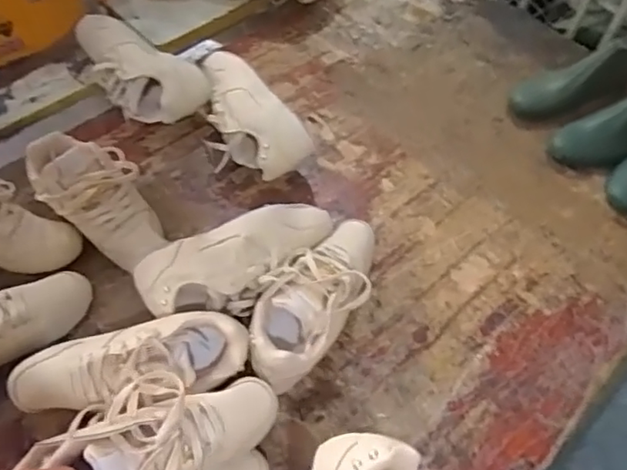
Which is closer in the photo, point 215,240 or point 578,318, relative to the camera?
point 215,240

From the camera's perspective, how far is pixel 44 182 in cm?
76.3

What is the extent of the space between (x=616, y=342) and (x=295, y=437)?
0.449m

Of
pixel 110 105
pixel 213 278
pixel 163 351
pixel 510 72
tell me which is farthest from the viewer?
pixel 510 72

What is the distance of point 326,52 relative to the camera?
106.5 centimetres

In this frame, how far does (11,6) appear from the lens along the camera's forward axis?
3.050 ft

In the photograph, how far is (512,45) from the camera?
1082 millimetres

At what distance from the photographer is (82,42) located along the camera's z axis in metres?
0.995

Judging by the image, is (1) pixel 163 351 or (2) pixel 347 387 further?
(2) pixel 347 387

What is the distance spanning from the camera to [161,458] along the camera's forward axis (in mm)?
519

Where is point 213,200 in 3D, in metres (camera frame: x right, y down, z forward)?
(-0.148, -0.051, 0.863)

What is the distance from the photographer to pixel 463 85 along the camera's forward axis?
3.396ft

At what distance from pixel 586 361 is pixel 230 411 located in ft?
1.561

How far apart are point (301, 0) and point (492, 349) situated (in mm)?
754

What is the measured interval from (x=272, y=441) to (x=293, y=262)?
0.709 feet

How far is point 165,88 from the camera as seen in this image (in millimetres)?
877

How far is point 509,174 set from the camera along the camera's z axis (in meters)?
0.927

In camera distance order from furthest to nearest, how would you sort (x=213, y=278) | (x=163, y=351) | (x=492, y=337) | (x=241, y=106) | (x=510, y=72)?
1. (x=510, y=72)
2. (x=241, y=106)
3. (x=492, y=337)
4. (x=213, y=278)
5. (x=163, y=351)

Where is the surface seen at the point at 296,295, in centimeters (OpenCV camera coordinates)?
(-2.0, 7.1, 68.5)

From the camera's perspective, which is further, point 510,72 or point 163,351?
point 510,72

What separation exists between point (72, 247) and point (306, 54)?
54.7 centimetres

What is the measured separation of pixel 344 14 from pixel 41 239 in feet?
2.329

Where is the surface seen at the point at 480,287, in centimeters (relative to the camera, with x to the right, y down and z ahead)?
(23.4, 7.4, 81.4)
